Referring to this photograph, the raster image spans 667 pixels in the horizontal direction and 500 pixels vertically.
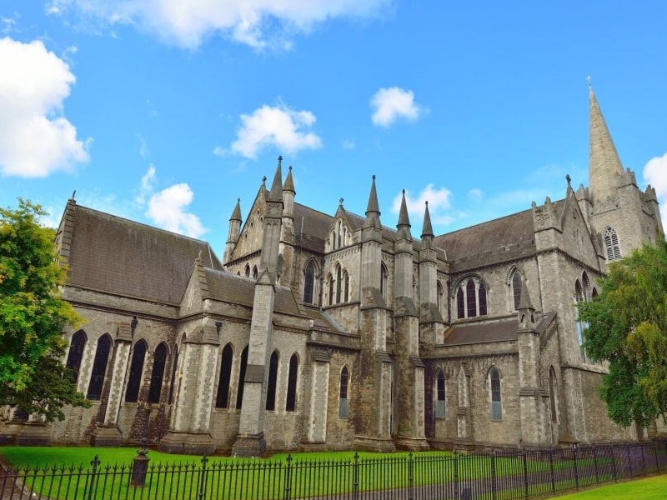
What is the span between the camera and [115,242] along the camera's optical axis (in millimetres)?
28517

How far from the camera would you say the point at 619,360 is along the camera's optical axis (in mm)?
25070

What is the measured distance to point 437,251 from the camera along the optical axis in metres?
40.6

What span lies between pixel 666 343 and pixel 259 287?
18370 millimetres

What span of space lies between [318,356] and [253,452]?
6.75 m

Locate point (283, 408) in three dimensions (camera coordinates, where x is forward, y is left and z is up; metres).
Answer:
(26.12, 2.66, -8.39)

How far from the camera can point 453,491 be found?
15.1m

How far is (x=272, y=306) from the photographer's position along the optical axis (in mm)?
25775

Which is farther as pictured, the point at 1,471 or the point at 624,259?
the point at 624,259

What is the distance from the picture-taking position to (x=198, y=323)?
25.4 meters

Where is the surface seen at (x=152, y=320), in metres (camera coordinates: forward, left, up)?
(26.41, 9.63, -3.75)

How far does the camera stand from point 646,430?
1340 inches

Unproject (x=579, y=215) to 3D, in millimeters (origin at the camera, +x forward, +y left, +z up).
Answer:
(36485, -18422, 2590)

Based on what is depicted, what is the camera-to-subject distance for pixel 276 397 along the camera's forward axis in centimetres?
2597

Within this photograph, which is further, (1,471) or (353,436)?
(353,436)

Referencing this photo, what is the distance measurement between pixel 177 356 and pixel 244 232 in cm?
1315

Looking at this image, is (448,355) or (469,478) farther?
(448,355)

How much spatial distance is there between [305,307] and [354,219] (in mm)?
9637

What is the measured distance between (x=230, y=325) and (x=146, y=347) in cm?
454

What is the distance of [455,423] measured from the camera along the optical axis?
29744mm

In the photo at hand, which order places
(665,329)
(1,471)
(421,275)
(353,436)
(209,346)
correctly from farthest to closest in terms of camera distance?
(421,275) > (353,436) > (209,346) > (665,329) > (1,471)

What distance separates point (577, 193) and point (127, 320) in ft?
142

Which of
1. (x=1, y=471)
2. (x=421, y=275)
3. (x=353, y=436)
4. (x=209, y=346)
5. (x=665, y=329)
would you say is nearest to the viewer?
(x=1, y=471)
